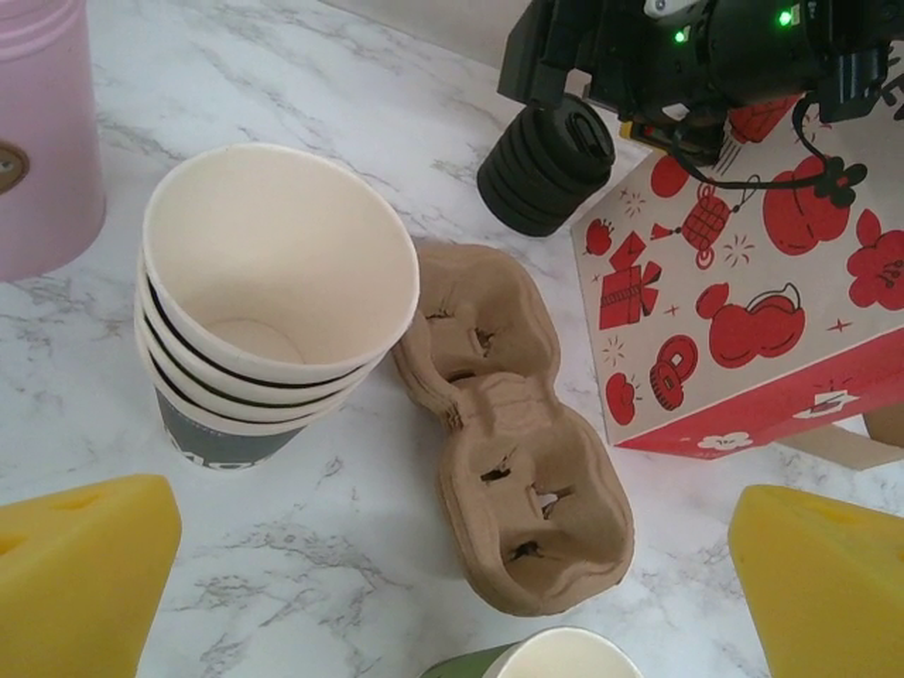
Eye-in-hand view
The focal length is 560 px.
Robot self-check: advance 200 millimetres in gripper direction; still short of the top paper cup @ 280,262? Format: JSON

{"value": false}

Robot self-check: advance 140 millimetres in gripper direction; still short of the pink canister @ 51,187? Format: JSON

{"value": true}

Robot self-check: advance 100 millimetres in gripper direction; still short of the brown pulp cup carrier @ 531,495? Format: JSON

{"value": true}

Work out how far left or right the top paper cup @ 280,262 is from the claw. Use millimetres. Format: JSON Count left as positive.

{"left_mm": 73}

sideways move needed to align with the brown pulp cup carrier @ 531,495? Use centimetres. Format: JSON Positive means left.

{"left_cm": -4.5}

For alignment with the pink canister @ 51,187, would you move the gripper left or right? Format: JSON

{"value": "left"}

